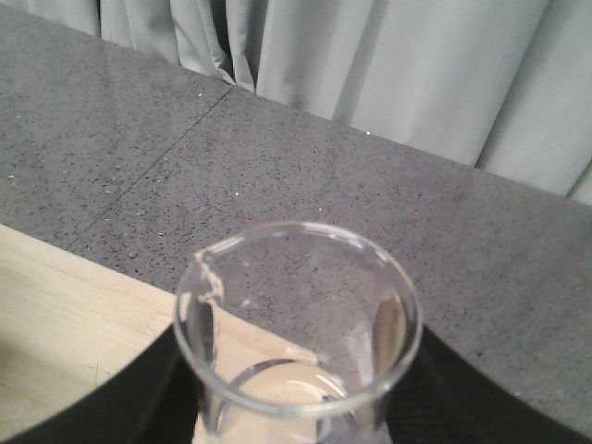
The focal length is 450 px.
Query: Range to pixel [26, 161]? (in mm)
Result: 422 millimetres or so.
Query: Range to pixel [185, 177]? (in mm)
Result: 451 millimetres or so.
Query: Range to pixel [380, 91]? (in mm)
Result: 560 millimetres or so.
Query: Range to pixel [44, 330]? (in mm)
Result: 293 millimetres or so.
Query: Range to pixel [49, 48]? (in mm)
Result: 570 millimetres or so.
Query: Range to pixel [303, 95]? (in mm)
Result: 589 millimetres or so.
